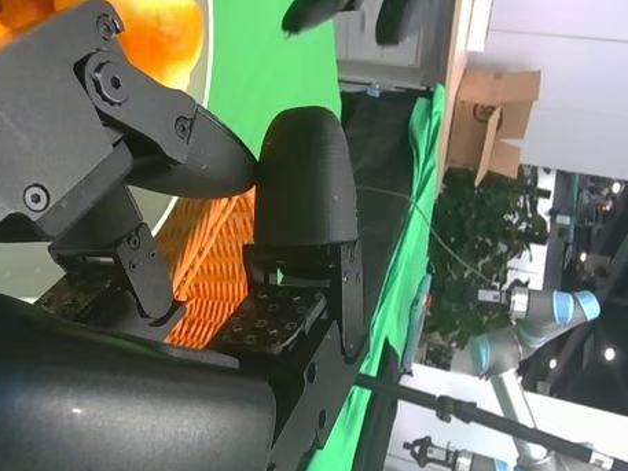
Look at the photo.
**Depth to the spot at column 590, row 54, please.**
2.340 meters.

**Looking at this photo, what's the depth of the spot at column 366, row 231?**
1.128 meters.

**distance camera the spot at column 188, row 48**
0.194 meters.

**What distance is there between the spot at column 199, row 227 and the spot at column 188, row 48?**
0.128 meters.

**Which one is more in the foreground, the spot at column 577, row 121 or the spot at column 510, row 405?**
The spot at column 510, row 405.

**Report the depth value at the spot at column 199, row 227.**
0.304 meters.

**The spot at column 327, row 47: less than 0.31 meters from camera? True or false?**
False.

